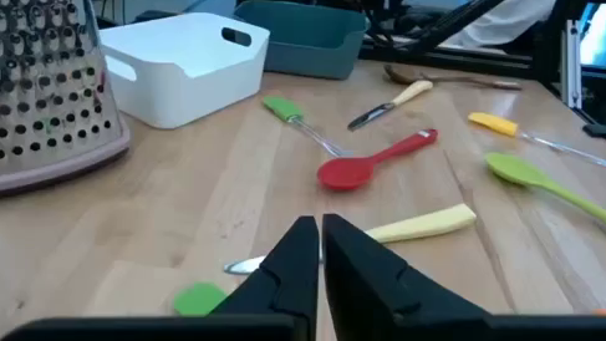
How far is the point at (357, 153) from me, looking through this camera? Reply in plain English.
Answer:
Measured from the camera, the point at (357, 153) is 0.446 m away.
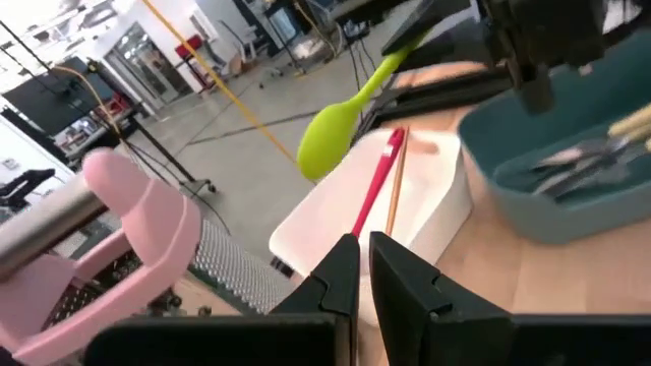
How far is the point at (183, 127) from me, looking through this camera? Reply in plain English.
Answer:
Measured from the camera, the point at (183, 127) is 5.216 m away.
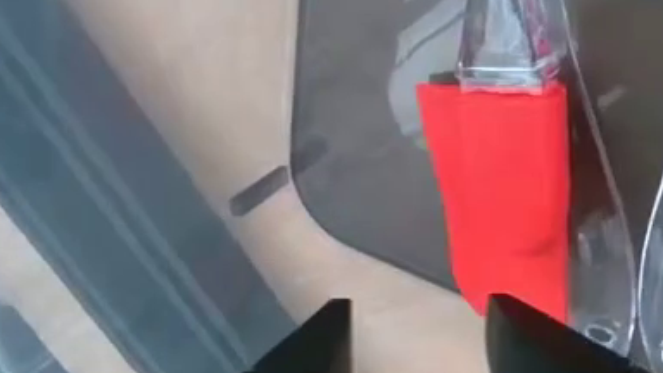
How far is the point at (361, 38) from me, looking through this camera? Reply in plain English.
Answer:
Measured from the camera, the point at (361, 38) is 0.125 m away.
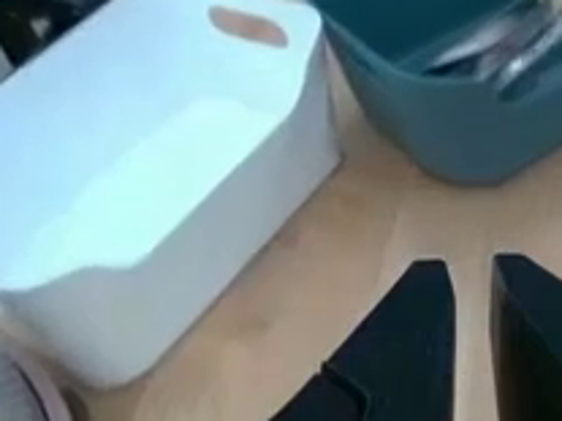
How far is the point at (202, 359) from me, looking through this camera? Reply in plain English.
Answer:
Measured from the camera, the point at (202, 359) is 0.399 m away.
